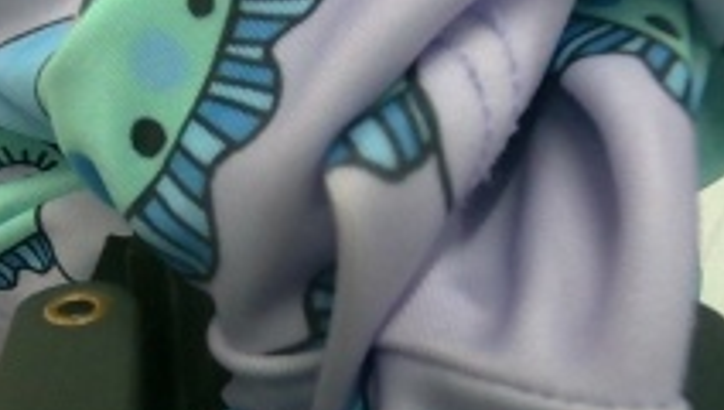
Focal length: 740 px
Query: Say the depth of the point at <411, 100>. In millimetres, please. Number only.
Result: 67
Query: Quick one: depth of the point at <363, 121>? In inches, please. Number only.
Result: 2.6
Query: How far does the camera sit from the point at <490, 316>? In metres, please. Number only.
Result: 0.068
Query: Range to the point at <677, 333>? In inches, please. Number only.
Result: 2.6
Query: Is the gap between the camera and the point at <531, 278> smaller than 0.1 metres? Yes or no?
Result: Yes.
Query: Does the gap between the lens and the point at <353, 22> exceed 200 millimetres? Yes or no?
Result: No.
